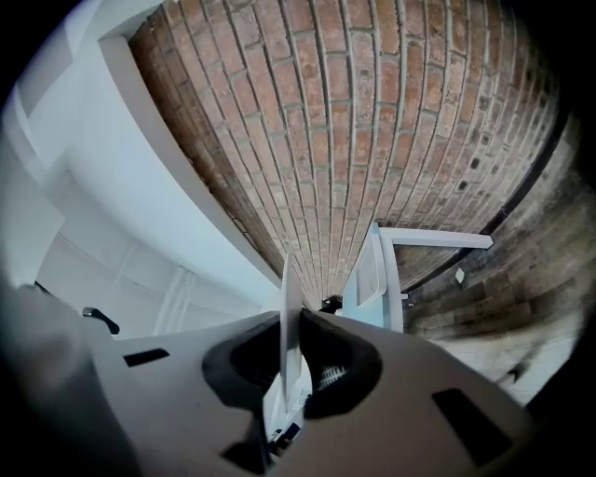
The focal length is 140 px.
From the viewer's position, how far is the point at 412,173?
1.156 feet

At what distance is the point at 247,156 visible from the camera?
0.419 metres

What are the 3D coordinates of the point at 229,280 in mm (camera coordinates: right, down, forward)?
(-829, 497, 1581)

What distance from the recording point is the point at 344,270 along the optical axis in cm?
105.9

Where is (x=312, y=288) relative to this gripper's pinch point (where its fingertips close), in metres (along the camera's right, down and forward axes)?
(0.189, 0.538, 1.557)

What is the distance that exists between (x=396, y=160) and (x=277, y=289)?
1408mm

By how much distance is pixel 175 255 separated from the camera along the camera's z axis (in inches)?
47.16

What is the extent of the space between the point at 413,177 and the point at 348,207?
0.257 meters

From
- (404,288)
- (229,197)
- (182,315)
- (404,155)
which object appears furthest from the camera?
(182,315)

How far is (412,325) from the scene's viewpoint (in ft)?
3.533

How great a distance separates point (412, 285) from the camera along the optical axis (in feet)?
3.645

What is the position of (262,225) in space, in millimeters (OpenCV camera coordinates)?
(-193, -77, 747)

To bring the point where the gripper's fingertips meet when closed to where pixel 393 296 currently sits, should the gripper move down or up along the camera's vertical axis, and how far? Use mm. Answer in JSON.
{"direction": "down", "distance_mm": 129}

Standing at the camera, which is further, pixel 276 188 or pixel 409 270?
pixel 409 270

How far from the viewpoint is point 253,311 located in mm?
3857

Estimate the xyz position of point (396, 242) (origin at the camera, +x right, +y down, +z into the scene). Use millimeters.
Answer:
(420, 11, 526)

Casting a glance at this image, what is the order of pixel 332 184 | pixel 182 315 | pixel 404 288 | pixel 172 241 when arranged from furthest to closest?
pixel 182 315 → pixel 404 288 → pixel 172 241 → pixel 332 184

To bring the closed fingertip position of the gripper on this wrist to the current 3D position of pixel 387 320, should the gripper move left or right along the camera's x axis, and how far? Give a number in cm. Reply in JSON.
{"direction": "right", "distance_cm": 27.8}

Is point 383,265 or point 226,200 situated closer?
point 383,265

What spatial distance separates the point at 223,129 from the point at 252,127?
0.340 ft

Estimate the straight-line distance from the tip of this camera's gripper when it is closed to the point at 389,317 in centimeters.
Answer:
41.5

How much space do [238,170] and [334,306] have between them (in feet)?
6.183

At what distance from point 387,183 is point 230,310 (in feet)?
11.968

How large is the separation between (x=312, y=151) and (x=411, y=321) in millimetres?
1767

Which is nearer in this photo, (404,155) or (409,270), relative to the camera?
(404,155)

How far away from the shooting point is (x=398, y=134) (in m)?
0.276

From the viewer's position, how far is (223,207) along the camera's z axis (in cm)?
66.4
